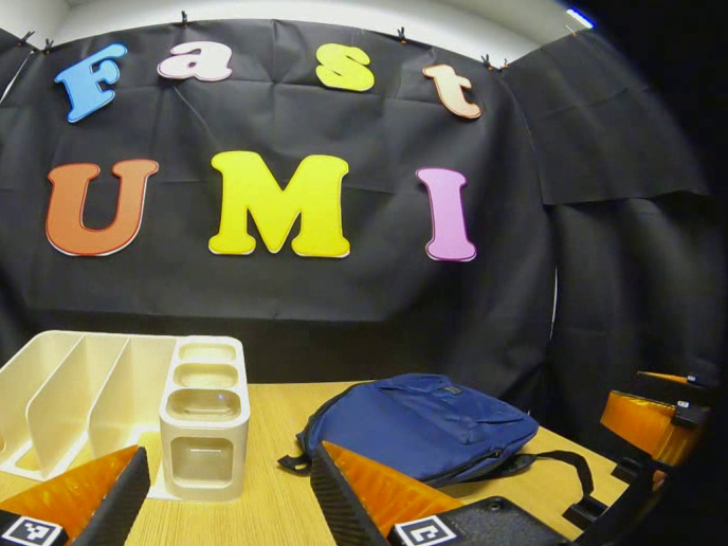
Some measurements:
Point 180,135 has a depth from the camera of seventy-two centimetres.
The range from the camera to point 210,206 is seventy-three centimetres.
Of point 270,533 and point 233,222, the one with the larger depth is point 233,222.
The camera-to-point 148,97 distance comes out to sixty-nine centimetres.
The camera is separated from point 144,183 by sixty-six centimetres.
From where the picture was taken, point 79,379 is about thirty-three centimetres away.
